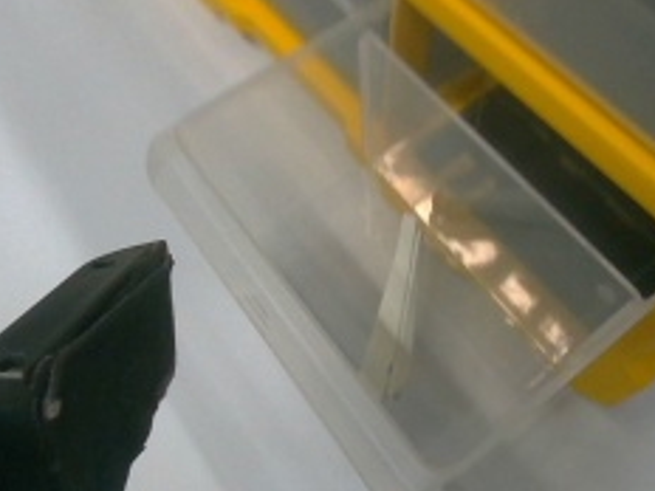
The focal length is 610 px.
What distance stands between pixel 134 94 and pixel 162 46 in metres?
0.03

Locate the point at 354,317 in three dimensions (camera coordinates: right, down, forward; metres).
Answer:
(0.011, 0.030, 0.252)

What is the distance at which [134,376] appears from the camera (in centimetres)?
8.0

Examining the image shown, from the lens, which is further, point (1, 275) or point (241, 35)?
point (241, 35)

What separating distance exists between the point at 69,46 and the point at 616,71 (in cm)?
28.3

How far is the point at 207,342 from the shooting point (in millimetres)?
251

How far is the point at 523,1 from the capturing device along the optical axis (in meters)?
0.15

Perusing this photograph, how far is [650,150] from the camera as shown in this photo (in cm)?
14.0

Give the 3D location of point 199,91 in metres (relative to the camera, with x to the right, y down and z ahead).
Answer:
(-0.063, -0.076, 0.308)

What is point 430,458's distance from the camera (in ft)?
0.74

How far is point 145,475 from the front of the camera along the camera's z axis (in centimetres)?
23.1

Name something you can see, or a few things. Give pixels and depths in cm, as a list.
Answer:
- thin pale stick (393, 308): 25.3 cm

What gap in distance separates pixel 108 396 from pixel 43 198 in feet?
0.78

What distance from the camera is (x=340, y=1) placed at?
226 millimetres

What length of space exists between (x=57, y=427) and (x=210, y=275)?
0.20 m

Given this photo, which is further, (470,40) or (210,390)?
(210,390)

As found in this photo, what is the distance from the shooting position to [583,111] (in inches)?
5.84

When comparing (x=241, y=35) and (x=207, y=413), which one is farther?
(x=241, y=35)
